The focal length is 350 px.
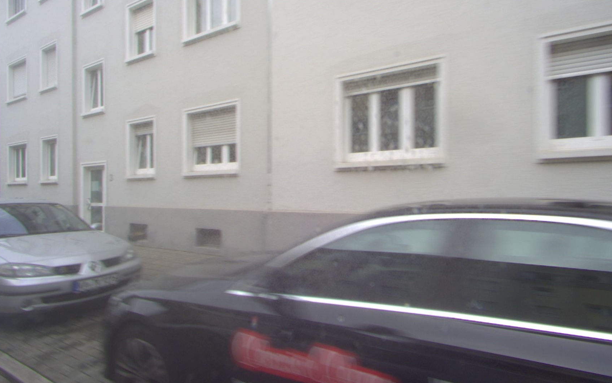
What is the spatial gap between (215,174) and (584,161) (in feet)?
21.5

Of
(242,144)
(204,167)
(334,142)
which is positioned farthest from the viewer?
(204,167)

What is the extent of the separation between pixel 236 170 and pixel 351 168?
3116 mm

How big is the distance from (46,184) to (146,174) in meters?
5.86

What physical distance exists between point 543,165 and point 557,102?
0.84 m

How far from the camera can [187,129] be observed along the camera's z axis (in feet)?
28.3

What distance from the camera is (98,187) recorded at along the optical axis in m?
11.5

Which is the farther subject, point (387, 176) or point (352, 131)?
point (352, 131)

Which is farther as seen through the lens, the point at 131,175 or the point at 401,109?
the point at 131,175

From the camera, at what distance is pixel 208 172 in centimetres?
805

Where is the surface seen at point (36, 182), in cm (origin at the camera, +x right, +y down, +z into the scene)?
(-984, -32, 1293)

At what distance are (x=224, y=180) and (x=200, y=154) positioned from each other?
4.97 feet

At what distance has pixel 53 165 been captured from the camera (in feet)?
42.3

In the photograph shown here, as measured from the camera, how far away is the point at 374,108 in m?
6.05

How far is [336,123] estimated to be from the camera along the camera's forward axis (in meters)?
6.18

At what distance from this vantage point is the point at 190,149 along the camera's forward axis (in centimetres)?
868

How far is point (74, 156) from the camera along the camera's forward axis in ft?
37.9

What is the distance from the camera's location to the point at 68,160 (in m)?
11.7

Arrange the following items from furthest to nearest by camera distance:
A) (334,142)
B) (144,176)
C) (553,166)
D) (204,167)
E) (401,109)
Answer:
(144,176)
(204,167)
(334,142)
(401,109)
(553,166)

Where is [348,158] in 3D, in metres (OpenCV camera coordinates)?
(0.75, -0.55, 6.29)

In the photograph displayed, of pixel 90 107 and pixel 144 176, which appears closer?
pixel 144 176

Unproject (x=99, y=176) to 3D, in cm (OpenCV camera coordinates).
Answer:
(-690, -47, 1178)

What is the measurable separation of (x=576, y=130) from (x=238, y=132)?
20997 mm
